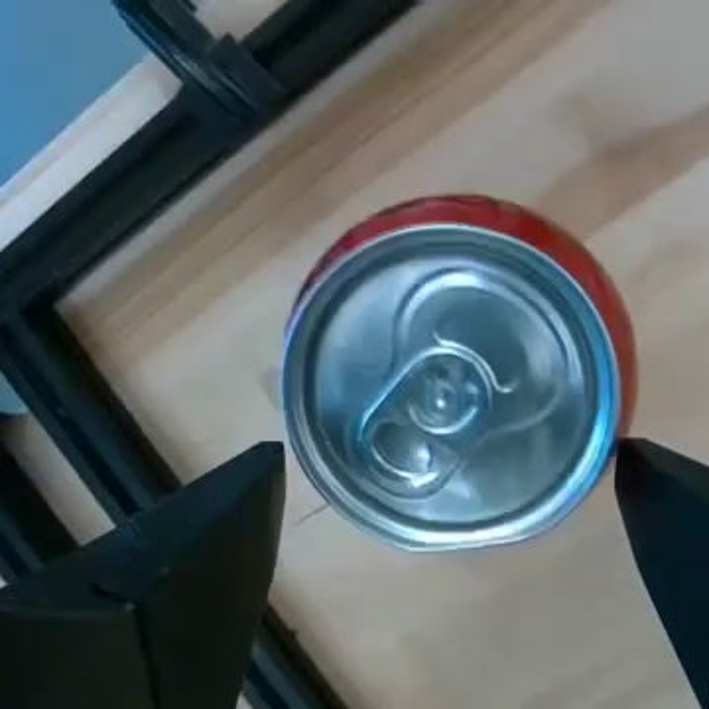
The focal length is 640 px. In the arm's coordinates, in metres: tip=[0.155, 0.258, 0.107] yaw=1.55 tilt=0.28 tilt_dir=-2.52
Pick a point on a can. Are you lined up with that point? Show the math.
Can: at (457, 373)
Where the gripper would land: (457, 471)
Gap right in the picture ~ 0.000 m
Gap up in the picture ~ 0.017 m
Picture right, in the arm's axes = (cos(yaw), sin(yaw)) = (cos(1.55), sin(1.55)) = (0.021, 1.000)
Picture up, in the arm's axes = (-sin(yaw), cos(yaw)) = (-1.000, 0.021)
Move = gap right * picture right + gap up * picture up = 0.000 * (0.021, 1.000) + 0.017 * (-1.000, 0.021) = (-0.017, 0.000) m
Target = tip + move = (0.155, 0.258) + (-0.017, 0.000) = (0.138, 0.258) m
Distance to move = sqrt((-0.017)**2 + 0.000**2) = 0.017 m
Lined up (within 0.02 m)? 0.017 < 0.02, so yes
